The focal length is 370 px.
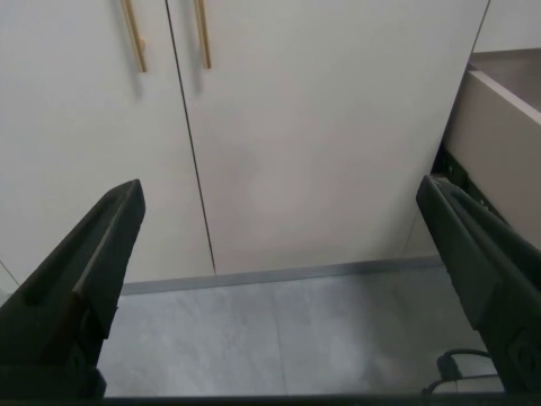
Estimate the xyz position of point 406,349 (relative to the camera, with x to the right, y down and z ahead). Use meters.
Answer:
(0.299, 0.321, 0.809)

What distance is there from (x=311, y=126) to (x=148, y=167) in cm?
27.4

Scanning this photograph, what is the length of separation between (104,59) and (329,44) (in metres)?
0.302

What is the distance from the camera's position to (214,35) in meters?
0.474

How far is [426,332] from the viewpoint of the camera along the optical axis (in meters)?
0.838

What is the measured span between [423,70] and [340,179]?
0.722 ft

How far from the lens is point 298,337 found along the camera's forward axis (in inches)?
32.77

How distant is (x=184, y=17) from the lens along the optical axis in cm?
45.6

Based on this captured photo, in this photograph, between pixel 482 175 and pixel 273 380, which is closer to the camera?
pixel 482 175

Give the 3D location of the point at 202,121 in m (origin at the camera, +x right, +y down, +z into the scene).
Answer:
(-0.104, -0.125, 0.557)

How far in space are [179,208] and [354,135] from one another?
0.333m

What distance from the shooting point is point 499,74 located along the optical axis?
2.177 feet

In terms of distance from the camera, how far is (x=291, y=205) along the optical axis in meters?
0.702

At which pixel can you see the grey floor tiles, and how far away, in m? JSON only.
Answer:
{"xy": [268, 338], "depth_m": 0.831}

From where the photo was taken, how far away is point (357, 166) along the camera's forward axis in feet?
2.153

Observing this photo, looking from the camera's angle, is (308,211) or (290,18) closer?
(290,18)

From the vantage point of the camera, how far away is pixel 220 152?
23.62 inches

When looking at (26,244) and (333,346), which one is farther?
(333,346)
